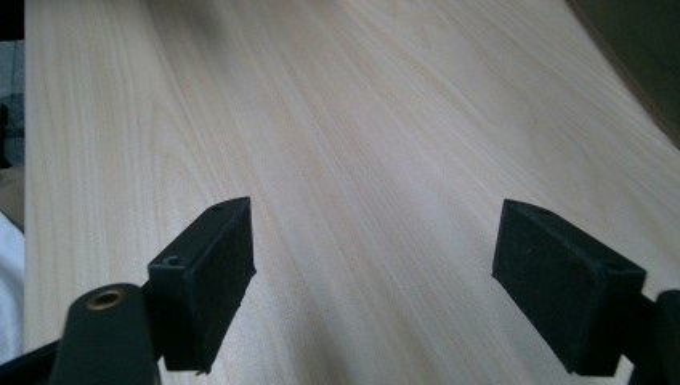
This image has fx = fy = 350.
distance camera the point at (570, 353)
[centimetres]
7.1 centimetres.
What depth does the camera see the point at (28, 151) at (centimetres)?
18.3 centimetres.
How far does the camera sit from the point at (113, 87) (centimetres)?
20.9 centimetres.
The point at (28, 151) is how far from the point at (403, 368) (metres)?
0.214 metres.
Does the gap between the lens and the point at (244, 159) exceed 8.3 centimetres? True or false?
True.
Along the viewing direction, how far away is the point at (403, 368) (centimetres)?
12.5 centimetres.
